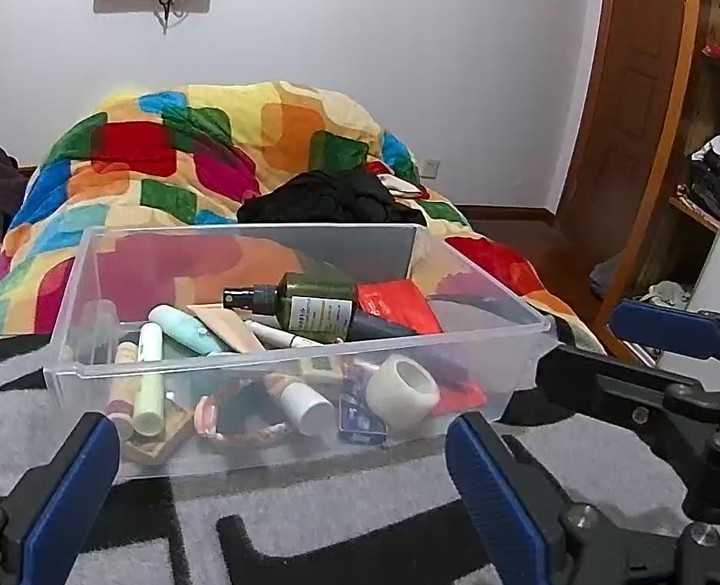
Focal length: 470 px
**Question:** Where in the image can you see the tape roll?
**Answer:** (403, 388)

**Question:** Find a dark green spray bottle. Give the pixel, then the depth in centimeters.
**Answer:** (311, 300), 31.8 centimeters

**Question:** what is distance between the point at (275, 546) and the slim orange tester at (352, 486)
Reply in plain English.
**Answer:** I can't answer that: there isn't a slim orange tester in the photo.

